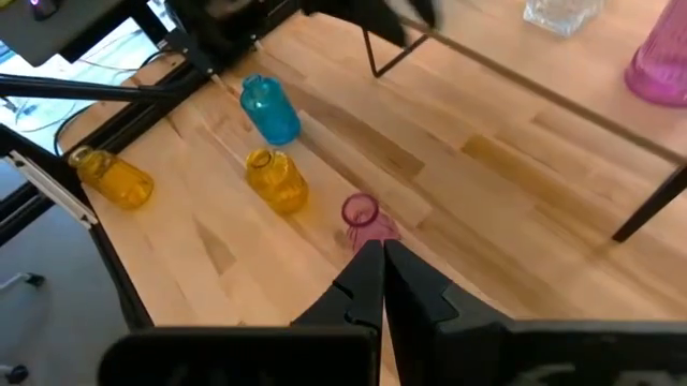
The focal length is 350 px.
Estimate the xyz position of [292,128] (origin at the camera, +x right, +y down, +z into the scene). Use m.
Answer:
(-0.088, -0.100, 0.538)

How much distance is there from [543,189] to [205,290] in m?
0.448

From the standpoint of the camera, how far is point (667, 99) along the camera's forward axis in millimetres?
277

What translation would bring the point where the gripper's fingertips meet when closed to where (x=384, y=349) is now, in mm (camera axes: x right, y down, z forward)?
(28, 151, 267)

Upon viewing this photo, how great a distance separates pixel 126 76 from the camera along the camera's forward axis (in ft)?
2.470

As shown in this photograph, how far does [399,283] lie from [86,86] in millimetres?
663

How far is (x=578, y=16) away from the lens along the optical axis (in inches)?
12.48

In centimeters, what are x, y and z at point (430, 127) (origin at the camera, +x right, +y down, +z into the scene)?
(11.7, -9.4, 49.9)

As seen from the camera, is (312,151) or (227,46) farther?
(227,46)

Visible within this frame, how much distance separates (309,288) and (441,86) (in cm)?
35.5

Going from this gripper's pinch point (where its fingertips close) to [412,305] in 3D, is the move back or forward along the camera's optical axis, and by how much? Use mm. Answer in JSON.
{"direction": "back", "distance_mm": 40}

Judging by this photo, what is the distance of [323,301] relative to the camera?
66 mm

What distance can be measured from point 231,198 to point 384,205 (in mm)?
234

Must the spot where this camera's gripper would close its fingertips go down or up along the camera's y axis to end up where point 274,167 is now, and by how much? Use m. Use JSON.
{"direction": "up", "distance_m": 0.048}

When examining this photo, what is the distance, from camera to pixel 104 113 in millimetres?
691

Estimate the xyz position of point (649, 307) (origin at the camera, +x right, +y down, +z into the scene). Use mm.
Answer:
(294, 112, 337)

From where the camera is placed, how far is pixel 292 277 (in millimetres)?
440

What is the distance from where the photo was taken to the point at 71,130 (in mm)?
693

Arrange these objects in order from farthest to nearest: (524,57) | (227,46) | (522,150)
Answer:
(227,46), (522,150), (524,57)

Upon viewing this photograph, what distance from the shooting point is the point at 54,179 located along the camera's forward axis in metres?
0.556

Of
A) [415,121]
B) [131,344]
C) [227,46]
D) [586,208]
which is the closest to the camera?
[131,344]

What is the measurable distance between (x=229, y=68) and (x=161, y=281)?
420 mm

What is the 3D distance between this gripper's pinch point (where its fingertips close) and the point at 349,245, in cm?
33.7

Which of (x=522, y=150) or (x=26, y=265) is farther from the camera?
(x=26, y=265)

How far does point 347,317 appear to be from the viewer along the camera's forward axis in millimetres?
61

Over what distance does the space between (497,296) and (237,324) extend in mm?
307

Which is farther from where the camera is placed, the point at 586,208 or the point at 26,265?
the point at 26,265
